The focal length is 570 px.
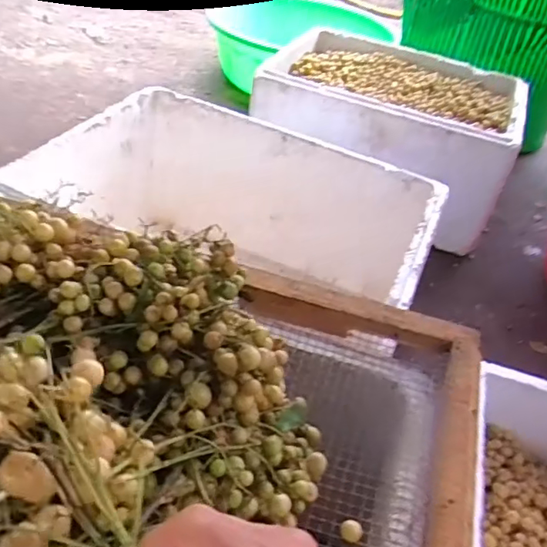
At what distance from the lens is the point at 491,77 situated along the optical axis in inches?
62.71

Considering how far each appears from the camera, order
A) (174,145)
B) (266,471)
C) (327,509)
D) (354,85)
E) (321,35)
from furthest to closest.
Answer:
(321,35), (354,85), (174,145), (327,509), (266,471)

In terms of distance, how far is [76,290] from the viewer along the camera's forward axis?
0.39 metres

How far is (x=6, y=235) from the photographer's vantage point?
42.7 cm

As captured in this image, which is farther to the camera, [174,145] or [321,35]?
[321,35]

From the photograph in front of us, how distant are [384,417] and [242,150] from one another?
2.381ft

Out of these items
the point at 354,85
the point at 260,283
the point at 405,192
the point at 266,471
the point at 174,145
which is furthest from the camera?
the point at 354,85

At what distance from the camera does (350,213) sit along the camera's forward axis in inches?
43.08

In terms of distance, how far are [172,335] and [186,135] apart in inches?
32.92

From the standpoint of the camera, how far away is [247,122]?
3.538 feet

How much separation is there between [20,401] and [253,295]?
0.38 meters

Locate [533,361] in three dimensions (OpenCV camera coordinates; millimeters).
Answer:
(549, 186, 1196)

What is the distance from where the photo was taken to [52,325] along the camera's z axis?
392 mm

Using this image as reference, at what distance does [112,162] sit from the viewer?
1.03 metres

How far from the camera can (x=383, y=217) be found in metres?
1.07

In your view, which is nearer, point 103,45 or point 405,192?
point 405,192

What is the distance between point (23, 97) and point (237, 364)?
171.7 cm

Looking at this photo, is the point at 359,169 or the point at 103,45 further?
the point at 103,45

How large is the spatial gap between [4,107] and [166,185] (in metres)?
0.80

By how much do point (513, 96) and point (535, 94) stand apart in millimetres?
347

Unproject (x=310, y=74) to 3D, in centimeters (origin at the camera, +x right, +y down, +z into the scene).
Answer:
(9.9, -52.7, 149.8)

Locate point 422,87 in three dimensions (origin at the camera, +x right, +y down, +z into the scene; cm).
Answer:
(38.8, -48.4, 147.5)

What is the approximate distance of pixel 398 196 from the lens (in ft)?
3.38
